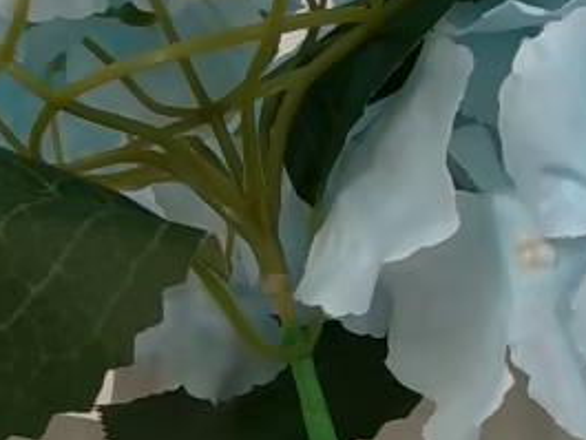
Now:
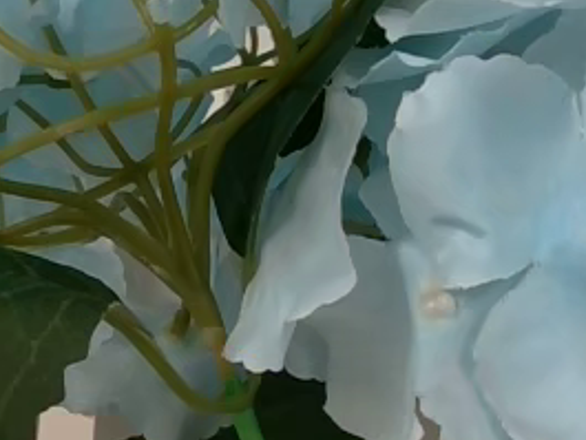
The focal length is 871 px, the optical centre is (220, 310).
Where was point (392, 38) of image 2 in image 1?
out of view
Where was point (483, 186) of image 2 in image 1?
out of view
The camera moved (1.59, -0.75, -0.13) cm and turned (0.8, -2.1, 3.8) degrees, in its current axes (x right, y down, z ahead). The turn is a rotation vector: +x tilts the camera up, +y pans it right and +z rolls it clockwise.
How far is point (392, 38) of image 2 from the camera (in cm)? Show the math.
In image 1: out of view, so can't triangulate
Estimated depth ~ 11.0 cm
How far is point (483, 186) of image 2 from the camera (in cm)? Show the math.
In image 1: out of view, so can't triangulate
Estimated depth ~ 10.2 cm
